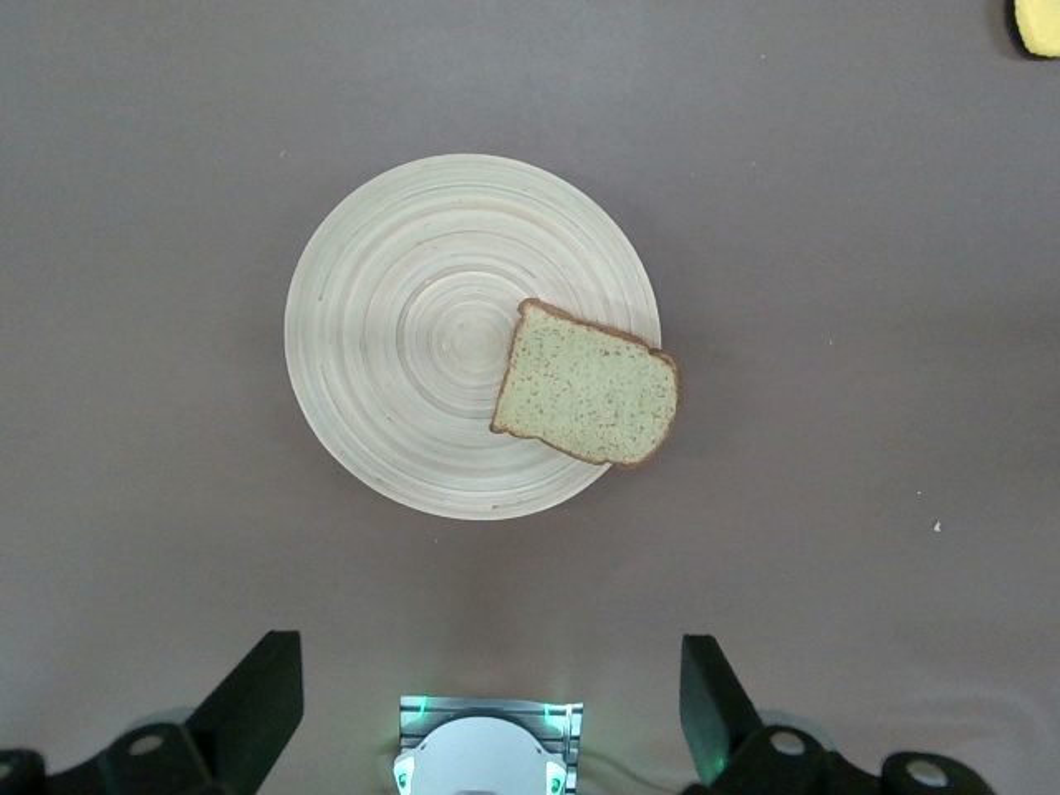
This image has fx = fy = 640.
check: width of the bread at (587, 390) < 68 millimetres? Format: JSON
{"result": false}
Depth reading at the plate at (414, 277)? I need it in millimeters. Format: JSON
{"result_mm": 515}
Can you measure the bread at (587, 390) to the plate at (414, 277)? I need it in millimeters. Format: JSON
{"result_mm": 165}
